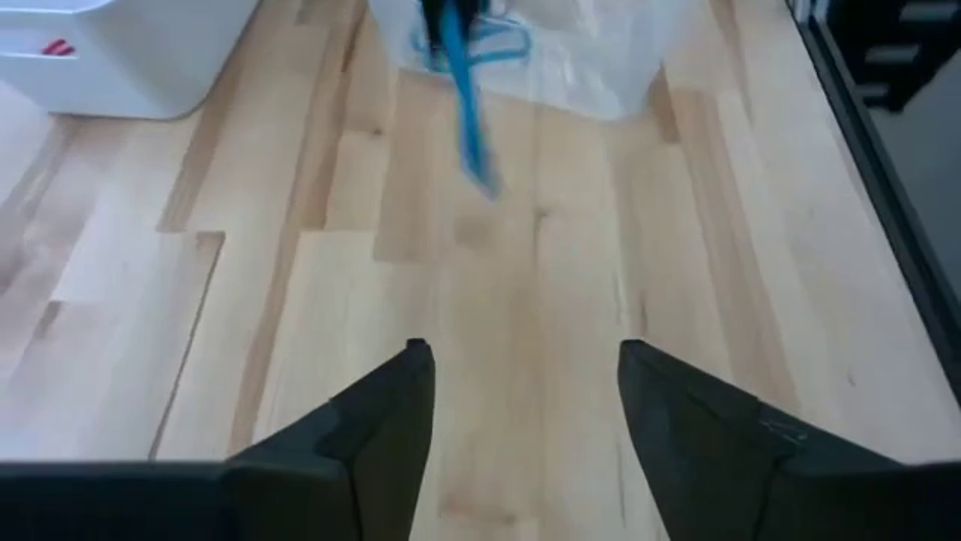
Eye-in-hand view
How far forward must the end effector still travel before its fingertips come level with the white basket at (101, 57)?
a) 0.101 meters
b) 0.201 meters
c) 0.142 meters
b)
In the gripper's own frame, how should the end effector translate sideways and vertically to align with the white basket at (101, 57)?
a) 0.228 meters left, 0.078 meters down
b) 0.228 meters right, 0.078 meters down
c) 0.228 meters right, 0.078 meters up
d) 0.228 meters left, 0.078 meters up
d)
